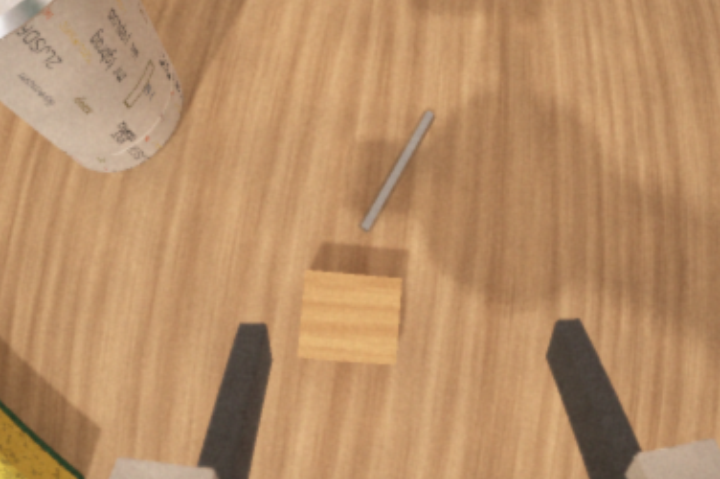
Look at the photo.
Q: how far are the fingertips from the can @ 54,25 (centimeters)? 12.6
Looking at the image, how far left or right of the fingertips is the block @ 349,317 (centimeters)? left: 1.7
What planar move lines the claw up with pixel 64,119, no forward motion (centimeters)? left: 11.8, then up: 3.3
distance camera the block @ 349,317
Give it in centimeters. 19.3
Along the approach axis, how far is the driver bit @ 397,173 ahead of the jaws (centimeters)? 12.3
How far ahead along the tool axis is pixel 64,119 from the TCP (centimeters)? 6.9
